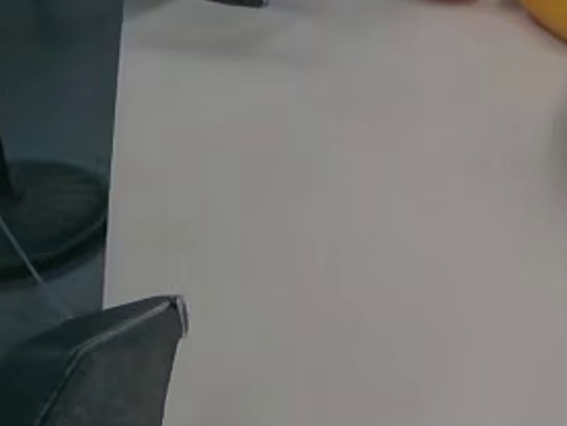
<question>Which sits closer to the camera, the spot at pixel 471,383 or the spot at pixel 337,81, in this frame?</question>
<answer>the spot at pixel 471,383</answer>
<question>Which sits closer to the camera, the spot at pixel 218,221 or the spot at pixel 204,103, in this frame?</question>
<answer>the spot at pixel 218,221</answer>
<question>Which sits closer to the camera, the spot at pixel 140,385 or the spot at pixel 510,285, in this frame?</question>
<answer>the spot at pixel 140,385</answer>
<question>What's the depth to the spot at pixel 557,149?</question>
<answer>32.4 cm</answer>
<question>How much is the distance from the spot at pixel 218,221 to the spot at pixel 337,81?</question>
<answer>12.5 cm</answer>
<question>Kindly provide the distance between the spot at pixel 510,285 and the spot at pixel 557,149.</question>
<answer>10.1 cm</answer>
